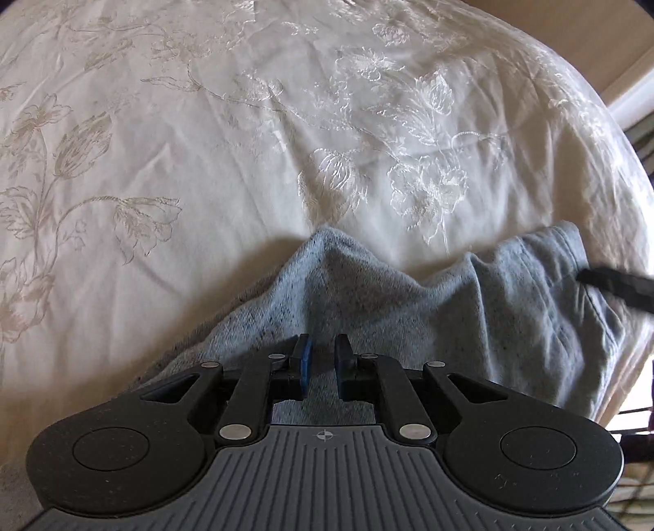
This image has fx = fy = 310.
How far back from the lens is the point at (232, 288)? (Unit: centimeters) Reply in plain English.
From the viewpoint of this photo, the point at (232, 288) is 15 cm away.
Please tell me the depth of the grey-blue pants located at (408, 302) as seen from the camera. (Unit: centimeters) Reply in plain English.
Looking through the camera, the grey-blue pants located at (408, 302) are about 15 cm away.
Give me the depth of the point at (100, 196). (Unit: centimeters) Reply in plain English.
The distance from the camera to the point at (100, 196) is 14 cm.
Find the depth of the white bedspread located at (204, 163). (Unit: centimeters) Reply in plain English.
The distance from the camera to the white bedspread located at (204, 163) comes out to 17 cm.
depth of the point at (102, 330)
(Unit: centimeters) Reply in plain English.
The point at (102, 330) has a depth from the camera of 12 cm.
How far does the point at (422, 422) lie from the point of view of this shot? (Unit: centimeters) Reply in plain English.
Measured from the camera, the point at (422, 422) is 6 cm away.
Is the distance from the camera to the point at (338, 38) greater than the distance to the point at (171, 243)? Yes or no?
Yes.
